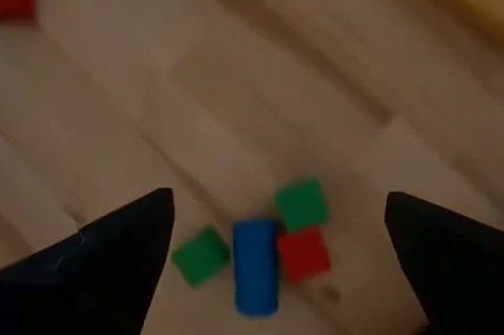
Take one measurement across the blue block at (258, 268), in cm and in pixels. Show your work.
True size ≈ 2.9 cm
Edge pixels: (235, 268), (277, 268)
Apparent size = 277 − 235 = 42 px
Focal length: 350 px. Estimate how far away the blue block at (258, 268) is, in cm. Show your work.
Depth = focal length × true size / apparent size = 350 × 2.9 / 42 = 24.2 cm
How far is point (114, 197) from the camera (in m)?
0.281
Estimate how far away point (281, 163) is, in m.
0.266
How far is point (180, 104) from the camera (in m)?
0.277
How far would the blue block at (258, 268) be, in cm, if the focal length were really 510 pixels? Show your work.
Depth = focal length × true size / apparent size = 510 × 2.9 / 42 = 35.2 cm
